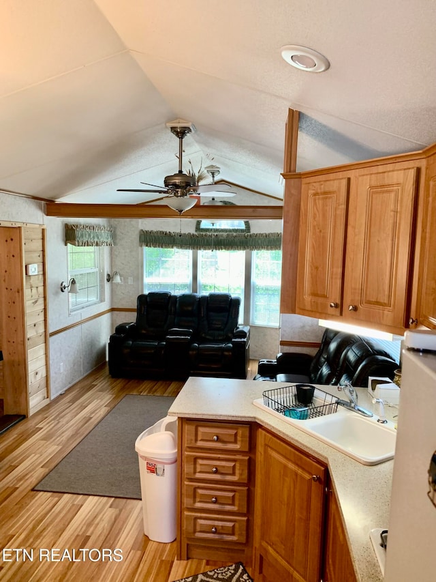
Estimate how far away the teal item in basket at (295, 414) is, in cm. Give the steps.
Edges: (284, 413), (309, 413)
Actual span ≈ 14.3 cm
Span in the image = 309 - 284 = 25 px
Focal length ≈ 420 px
Depth = focal length × actual span / span in the image = 420 × 14.3 / 25 = 240.2 cm
